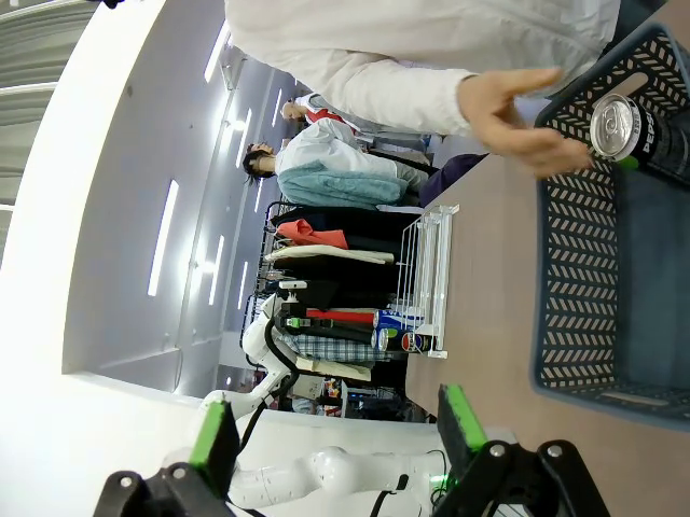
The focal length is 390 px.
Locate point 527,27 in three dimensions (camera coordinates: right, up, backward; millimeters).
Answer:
(273, 353, -447)

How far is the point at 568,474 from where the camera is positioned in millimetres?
77

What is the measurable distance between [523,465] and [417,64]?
59.2 centimetres

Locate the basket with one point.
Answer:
[571, 280]

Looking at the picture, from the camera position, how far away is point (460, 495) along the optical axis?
0.263 ft

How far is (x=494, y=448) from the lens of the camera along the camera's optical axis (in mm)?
93

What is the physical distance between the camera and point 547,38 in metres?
0.45

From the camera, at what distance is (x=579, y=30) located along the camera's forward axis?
0.43 meters

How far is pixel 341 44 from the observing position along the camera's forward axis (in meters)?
0.53

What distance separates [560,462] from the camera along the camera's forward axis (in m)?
0.08

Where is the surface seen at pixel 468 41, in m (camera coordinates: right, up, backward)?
(0.188, 0.334, -0.485)

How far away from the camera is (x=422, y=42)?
0.50 m
